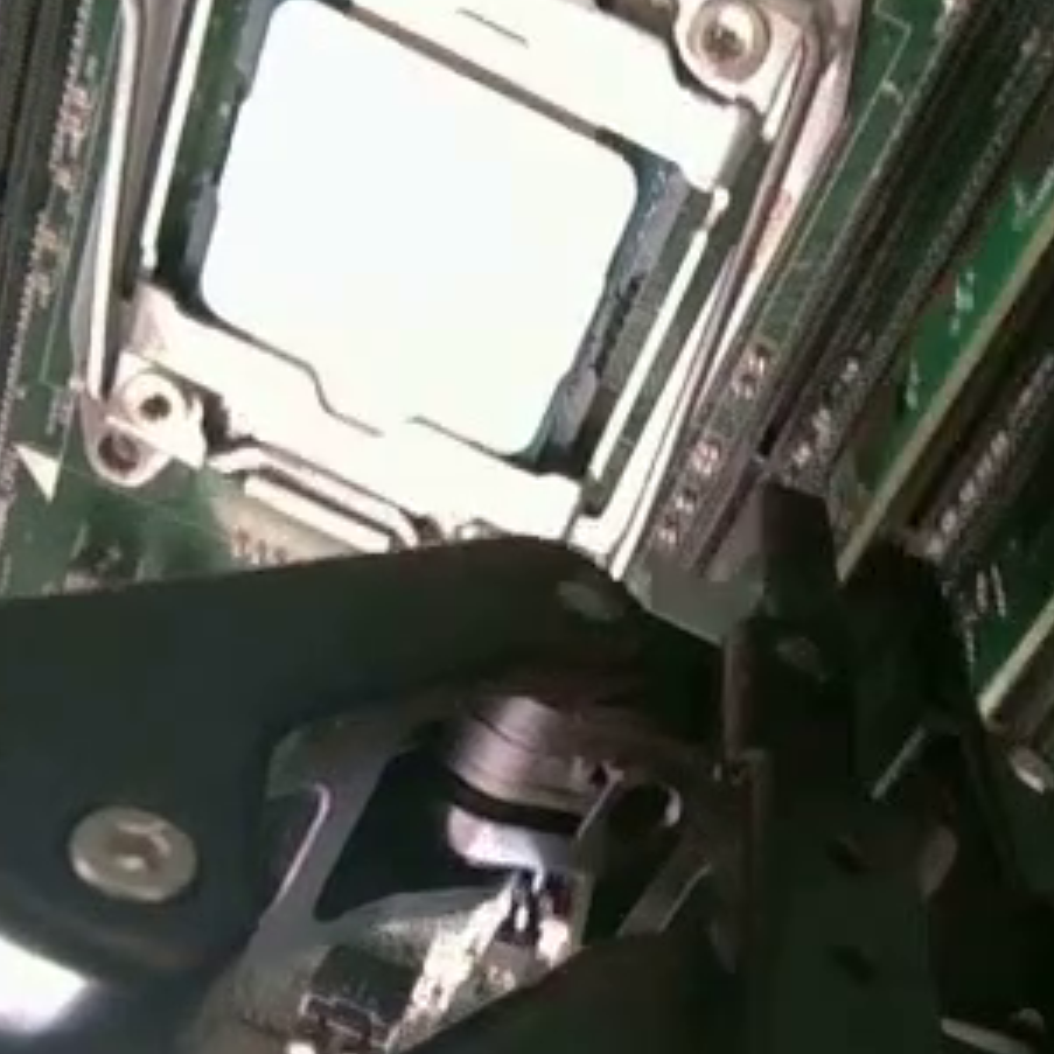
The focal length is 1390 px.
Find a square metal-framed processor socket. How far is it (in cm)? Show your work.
Pixel: (467, 155)
Edges: (111, 135), (781, 247)
Apparent span = sqrt((781 - 111)^2 + (247 - 135)^2) = 679 px
Physical span ≈ 7.7 cm
Depth = focal length * physical span / apparent span = 1390 * 7.7 / 679 = 15.8 cm
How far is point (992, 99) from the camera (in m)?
0.149
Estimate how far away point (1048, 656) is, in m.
0.177
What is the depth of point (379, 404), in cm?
16.9
